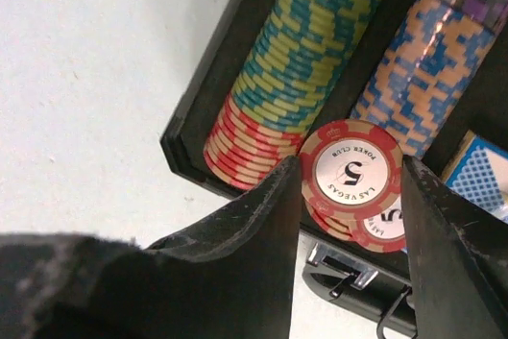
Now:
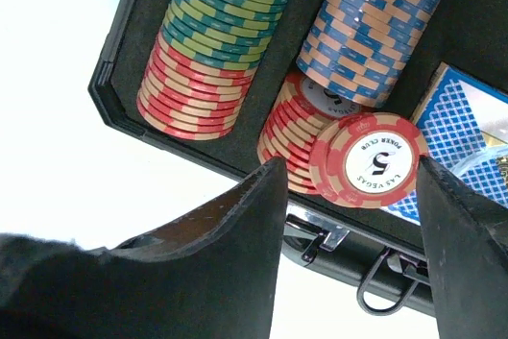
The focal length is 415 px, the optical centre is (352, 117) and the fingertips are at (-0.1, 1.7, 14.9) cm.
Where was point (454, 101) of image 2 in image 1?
[479, 165]
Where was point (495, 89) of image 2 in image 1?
out of view
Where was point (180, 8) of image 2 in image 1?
[252, 79]
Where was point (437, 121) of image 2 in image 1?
[463, 181]
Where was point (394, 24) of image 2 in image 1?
[434, 102]
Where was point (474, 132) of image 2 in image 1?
[495, 191]
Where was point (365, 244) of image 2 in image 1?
[390, 284]
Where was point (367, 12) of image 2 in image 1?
[412, 92]
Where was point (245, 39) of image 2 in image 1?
[305, 108]
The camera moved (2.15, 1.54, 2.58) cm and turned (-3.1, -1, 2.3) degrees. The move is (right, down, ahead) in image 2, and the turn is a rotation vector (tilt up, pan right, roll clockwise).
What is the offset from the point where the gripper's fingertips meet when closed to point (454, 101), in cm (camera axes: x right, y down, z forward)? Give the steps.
Same point in image 1: (479, 165)
Lens distortion: small
With the camera's turn undone = (479, 165) rotated by (3.1, 1, -2.3) degrees = (488, 137)
Shift in y = 137 - 101 = 36 px
Pixels from centre = 137 - 117 = 20 px
Depth = (focal length * move down - pixels from centre * move ahead) / shift = (415 * 1.54 - 20 * 2.58) / 36 = (639.1 - 51.6) / 36 = 587.5 / 36 = 16.3 cm
Right of the camera = (x - centre x) * depth / focal length = (454 - 352) * 16.3 / 415 = 4.0 cm
Down from the camera = (y - centre y) * depth / focal length = (101 - 117) * 16.3 / 415 = -0.6 cm
From the fingertips = (right, down, depth) - fingertips = (4.0, -0.6, 16.3) - (-0.1, 1.7, 14.9) = (4.1, -2.3, 1.4) cm
Is that point where the fingertips would close? no
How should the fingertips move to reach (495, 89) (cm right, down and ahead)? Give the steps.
Same point in image 1: out of view, so can't triangulate
Depth by eye: about 16.1 cm
Right of the camera = (x - centre x) * depth / focal length = (495 - 352) * 16.1 / 415 = 5.5 cm
Down from the camera = (y - centre y) * depth / focal length = (89 - 117) * 16.1 / 415 = -1.1 cm
From the fingertips = (right, down, depth) - fingertips = (5.5, -1.1, 16.1) - (-0.1, 1.7, 14.9) = (5.6, -2.8, 1.2) cm
Is that point where the fingertips would close? no
